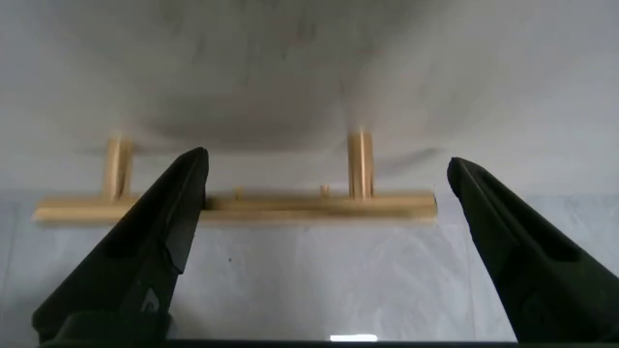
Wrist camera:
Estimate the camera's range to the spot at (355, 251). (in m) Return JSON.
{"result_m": 0.508}

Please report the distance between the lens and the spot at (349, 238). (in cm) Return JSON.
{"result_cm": 51.1}

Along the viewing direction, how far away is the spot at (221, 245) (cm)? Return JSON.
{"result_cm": 51.3}

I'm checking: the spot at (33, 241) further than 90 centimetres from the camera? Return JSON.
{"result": false}

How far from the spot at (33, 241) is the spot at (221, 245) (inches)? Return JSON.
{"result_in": 12.3}

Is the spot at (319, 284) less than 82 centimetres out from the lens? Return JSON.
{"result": true}

